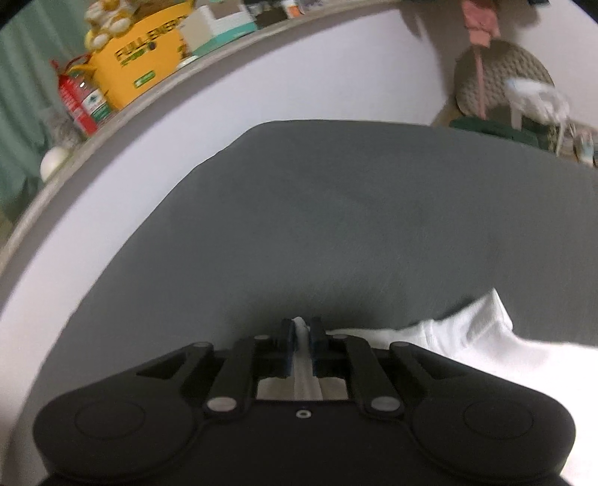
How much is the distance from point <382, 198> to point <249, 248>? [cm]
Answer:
about 11.2 centimetres
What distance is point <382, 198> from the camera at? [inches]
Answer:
about 7.9 inches
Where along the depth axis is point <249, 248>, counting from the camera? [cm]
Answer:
about 22.3 centimetres
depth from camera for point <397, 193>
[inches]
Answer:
about 7.8 inches
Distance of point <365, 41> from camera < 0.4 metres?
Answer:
no
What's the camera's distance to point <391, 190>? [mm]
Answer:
about 202 millimetres
